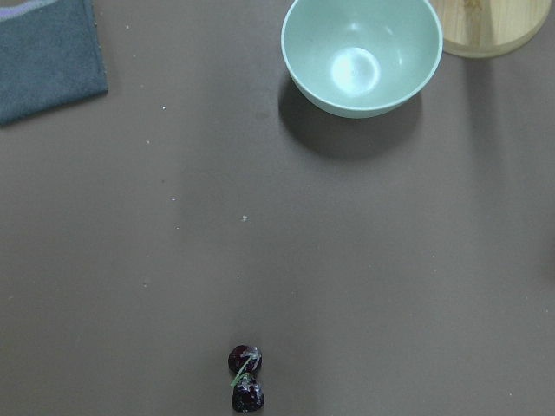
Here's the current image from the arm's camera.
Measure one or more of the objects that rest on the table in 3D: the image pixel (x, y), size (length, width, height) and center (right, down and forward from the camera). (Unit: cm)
dark red cherry: [240, 354]; [2.7, 2.1, 1.8]; [-2.6, 12.5, 33.2] cm

